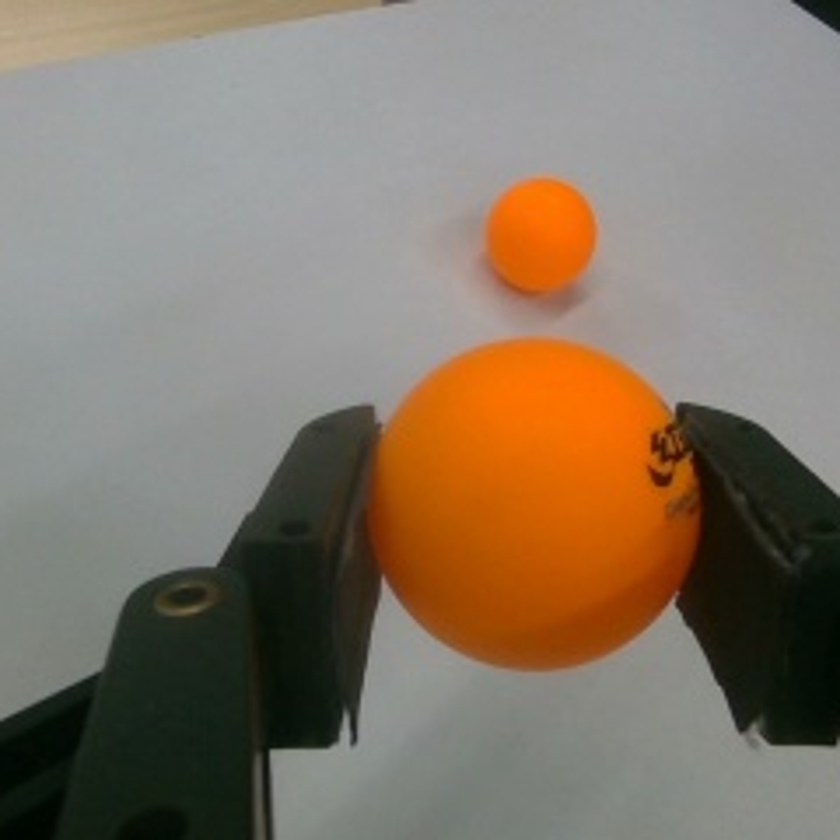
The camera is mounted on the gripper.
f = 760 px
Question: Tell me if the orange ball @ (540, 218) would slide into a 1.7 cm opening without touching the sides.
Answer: no

